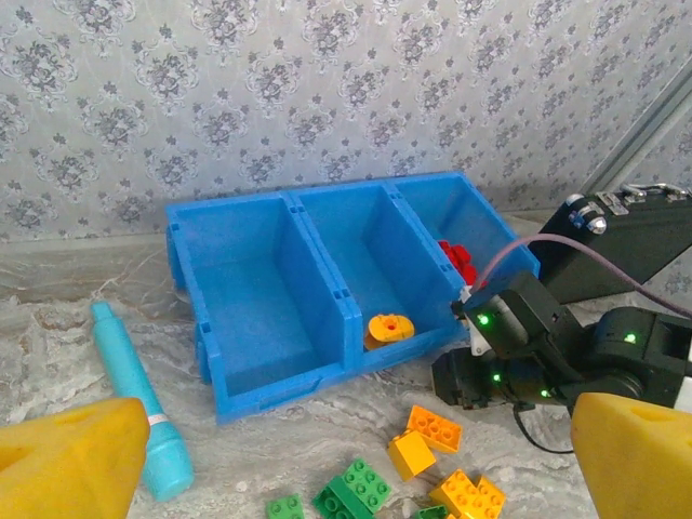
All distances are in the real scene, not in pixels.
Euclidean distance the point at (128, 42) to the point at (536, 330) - 48 centimeters
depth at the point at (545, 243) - 59 centimeters
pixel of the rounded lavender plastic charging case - Not in this picture
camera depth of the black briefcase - 57 centimeters
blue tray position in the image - (260, 314)
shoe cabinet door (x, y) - Not in frame
